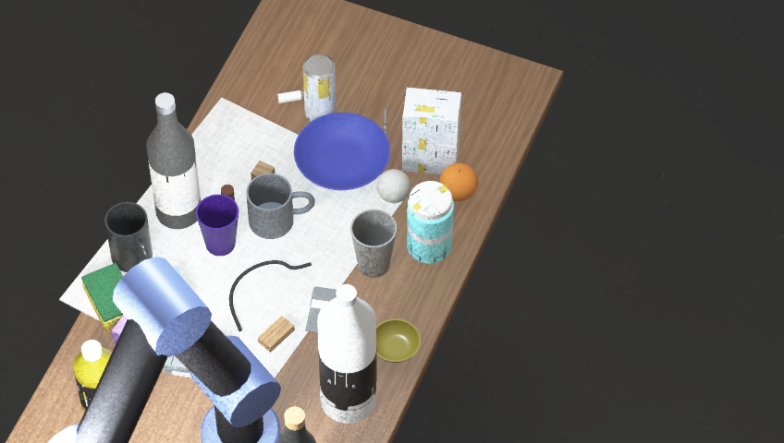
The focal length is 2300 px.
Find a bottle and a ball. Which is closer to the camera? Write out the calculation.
Bottle: pixel (347, 356), depth ≈ 341.6 cm
Ball: pixel (393, 185), depth ≈ 377.4 cm
Depths: 341.6 < 377.4
Closer: bottle
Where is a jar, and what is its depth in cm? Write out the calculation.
Location: (430, 221)
Opposite edges: (407, 221), (452, 223)
Apparent size = √((452 - 407)² + (223 - 221)²) = 45 px
Real size ≈ 7.2 cm
Distance from the camera = focal length × real size / apparent size = 2300 × 7.2 / 45 = 368.0 cm
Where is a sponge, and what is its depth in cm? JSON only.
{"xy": [103, 293], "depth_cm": 367.2}
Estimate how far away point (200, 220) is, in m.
3.711
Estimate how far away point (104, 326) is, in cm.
366.2
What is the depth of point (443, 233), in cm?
368.6
